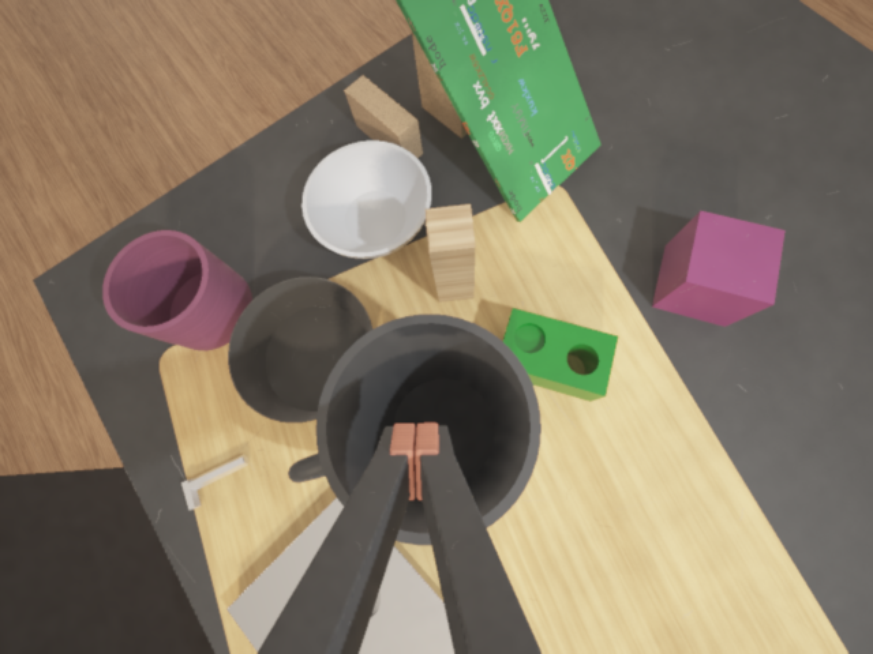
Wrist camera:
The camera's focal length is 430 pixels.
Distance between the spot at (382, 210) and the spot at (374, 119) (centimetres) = 7.1
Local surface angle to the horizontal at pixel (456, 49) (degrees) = 47
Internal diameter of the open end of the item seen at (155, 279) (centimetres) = 6.6
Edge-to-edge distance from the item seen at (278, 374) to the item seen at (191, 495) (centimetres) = 4.3
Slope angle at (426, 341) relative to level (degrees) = 88
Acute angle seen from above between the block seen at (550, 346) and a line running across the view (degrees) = 17
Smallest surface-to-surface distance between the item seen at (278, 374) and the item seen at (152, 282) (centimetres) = 1.5
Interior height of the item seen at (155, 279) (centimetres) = 6.1
